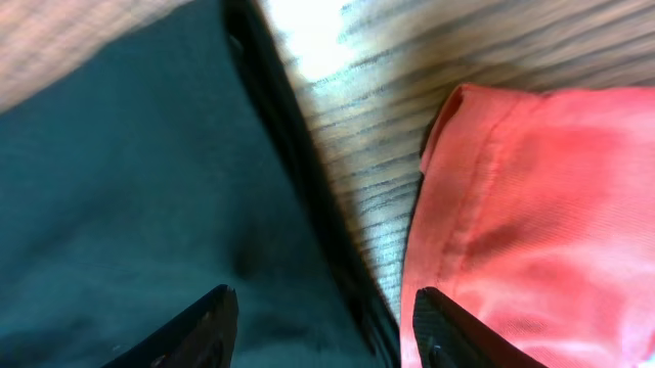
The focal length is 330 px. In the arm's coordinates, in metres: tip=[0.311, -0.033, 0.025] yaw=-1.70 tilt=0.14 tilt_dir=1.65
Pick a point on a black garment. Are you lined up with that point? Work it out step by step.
Black garment: at (150, 213)
Going straight down, the gripper lands at: (335, 240)
Error right in the image ≈ -0.069 m
Error up in the image ≈ 0.007 m
Image right, in the arm's axes = (cos(yaw), sin(yaw)) = (cos(-1.70), sin(-1.70)) = (-0.129, -0.992)
Image up, in the arm's axes = (-sin(yaw), cos(yaw)) = (0.992, -0.129)
Move = error right × image right + error up × image up = -0.069 × (-0.129, -0.992) + 0.007 × (0.992, -0.129) = (0.016, 0.068) m
New position = tip + move = (0.311, -0.033) + (0.016, 0.068) = (0.327, 0.035) m
Distance to move = √(0.016² + 0.068²) = 0.070 m
Lined up (within 0.02 m)? 0.070 ≥ 0.02, so no
